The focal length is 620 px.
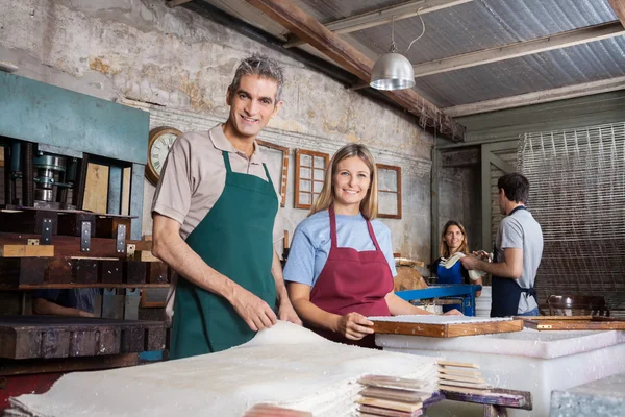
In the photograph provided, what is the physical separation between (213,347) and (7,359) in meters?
0.63

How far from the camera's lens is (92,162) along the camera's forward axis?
4273 mm

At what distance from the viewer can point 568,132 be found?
809 centimetres

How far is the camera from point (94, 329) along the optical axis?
1599mm

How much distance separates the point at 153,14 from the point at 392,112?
14.7 ft

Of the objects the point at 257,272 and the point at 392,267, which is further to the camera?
the point at 392,267

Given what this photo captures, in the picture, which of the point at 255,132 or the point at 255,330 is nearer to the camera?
the point at 255,330

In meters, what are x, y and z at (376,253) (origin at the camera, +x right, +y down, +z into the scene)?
(0.25, 0.18, 2.42)

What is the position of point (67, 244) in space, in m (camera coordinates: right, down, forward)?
(-1.27, 0.19, 3.20)

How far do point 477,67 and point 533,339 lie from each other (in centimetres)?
789

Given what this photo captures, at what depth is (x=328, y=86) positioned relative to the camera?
911cm

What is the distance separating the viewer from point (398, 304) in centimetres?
252

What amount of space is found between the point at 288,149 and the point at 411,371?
7367 mm

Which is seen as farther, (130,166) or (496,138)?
(496,138)

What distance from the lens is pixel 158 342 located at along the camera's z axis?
1.77 m

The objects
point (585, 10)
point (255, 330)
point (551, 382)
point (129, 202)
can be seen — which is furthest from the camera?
point (585, 10)

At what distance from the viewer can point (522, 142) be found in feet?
27.2

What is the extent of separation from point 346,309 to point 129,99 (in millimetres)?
5099

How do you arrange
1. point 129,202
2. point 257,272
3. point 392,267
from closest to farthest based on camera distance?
1. point 257,272
2. point 392,267
3. point 129,202

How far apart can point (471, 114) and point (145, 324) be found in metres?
9.37

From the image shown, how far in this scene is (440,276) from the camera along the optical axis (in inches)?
272

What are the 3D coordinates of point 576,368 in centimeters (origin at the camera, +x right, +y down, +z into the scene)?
(65, 40, 153)

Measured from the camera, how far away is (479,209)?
11.2m
